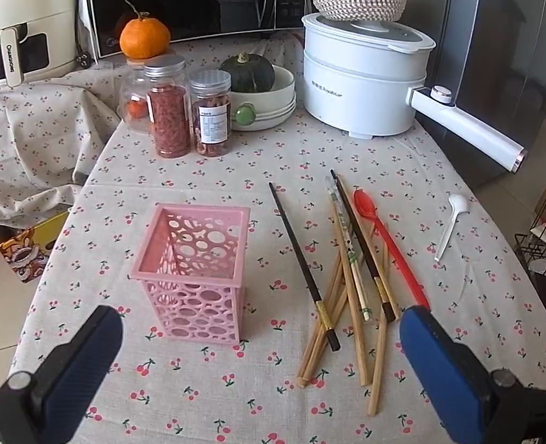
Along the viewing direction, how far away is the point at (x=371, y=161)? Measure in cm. 49.3 cm
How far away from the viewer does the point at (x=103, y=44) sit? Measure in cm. 48.7 cm
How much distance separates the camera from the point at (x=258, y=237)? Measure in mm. 374 mm
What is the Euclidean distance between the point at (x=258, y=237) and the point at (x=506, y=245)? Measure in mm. 335 mm
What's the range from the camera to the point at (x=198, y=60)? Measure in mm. 634 mm
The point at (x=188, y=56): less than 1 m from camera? Yes
